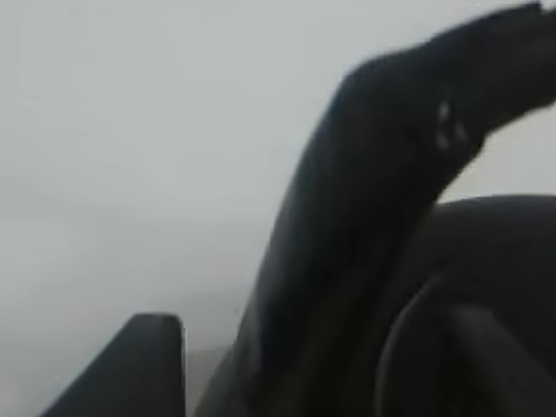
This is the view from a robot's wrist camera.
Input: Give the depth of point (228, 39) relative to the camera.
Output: 31.0 cm
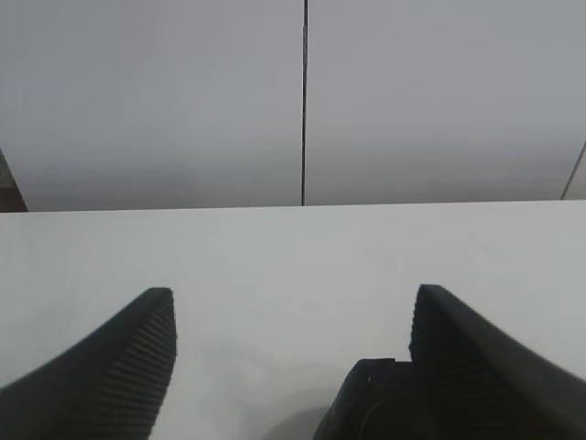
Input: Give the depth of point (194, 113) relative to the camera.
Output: 59.9 cm
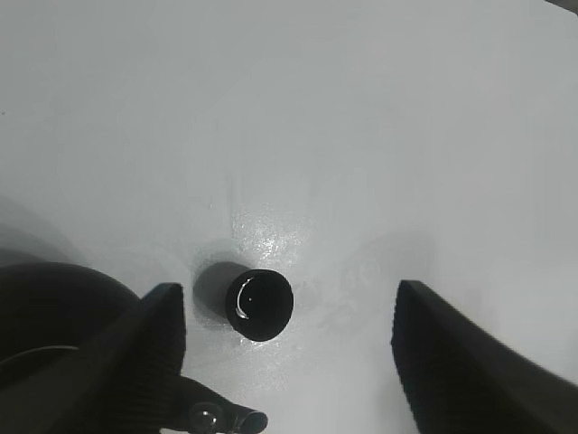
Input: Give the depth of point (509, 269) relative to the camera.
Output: 49.4 cm
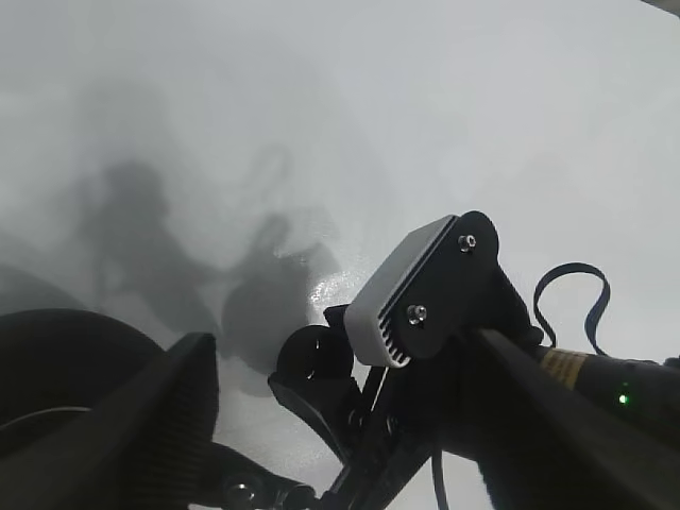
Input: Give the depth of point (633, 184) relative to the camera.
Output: 53.2 cm
